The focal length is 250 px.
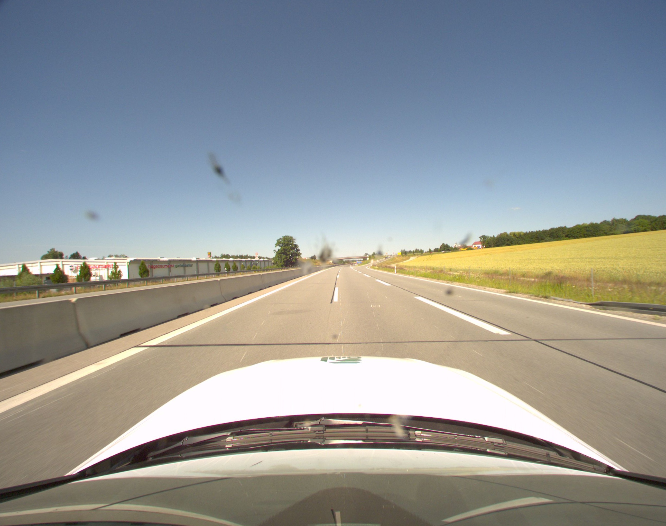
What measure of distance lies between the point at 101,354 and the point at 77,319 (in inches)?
51.0

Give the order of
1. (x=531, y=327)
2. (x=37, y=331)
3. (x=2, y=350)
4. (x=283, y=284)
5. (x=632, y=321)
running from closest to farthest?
(x=2, y=350) < (x=37, y=331) < (x=531, y=327) < (x=632, y=321) < (x=283, y=284)

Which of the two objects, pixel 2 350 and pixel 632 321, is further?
pixel 632 321

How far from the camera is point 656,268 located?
20135mm

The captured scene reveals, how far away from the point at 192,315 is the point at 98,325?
2728mm

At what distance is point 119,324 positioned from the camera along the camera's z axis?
5854mm

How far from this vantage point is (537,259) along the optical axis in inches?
2029

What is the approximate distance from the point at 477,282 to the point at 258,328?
685 inches

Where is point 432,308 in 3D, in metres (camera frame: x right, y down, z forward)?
(3.13, 1.52, 8.22)

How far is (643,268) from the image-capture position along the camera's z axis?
20.9 meters

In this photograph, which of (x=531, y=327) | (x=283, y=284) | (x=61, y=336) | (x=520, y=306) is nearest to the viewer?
(x=61, y=336)

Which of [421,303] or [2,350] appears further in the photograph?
[421,303]

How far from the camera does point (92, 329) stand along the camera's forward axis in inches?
205

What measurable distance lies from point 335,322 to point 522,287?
1320 cm

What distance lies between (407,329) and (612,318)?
215 inches

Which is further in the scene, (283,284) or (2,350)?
(283,284)

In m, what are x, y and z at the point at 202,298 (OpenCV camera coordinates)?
(-5.14, 1.39, 9.47)

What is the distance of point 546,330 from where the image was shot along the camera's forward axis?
17.8 ft

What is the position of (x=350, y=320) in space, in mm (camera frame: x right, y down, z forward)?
(344, 1549, 6613)

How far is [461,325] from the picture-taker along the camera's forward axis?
19.6ft

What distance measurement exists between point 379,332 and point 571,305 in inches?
297

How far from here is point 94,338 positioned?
516 centimetres

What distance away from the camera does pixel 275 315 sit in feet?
24.4
